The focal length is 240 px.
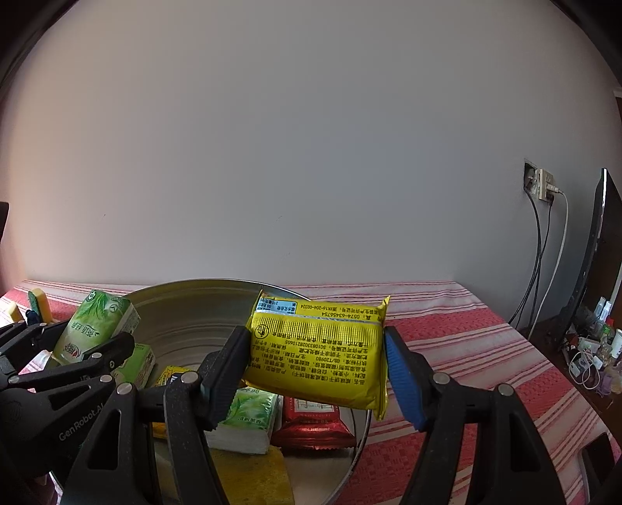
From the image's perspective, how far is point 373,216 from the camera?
0.366 metres

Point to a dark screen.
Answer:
(594, 253)

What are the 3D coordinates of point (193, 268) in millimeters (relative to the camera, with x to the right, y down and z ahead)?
(-199, 2, 368)

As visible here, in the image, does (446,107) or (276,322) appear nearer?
(276,322)

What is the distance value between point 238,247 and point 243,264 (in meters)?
0.030

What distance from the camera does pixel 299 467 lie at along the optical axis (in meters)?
0.120

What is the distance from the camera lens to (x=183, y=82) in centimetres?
24.4

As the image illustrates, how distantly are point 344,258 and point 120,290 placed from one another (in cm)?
40.8

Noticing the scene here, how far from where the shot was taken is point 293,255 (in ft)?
1.239

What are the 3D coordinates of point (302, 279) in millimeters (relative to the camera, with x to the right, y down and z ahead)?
(-16, 19, 396)

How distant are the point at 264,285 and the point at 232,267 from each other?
0.144 meters

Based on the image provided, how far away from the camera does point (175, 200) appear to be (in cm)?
32.1

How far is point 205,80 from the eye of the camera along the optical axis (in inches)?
9.82

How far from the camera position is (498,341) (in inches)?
9.58

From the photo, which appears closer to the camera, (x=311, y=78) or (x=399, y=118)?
(x=311, y=78)

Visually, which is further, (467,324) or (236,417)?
(467,324)

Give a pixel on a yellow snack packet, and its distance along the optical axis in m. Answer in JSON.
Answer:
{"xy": [319, 349], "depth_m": 0.099}

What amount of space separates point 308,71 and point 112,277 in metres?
0.507

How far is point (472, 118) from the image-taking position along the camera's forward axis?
30.6 cm
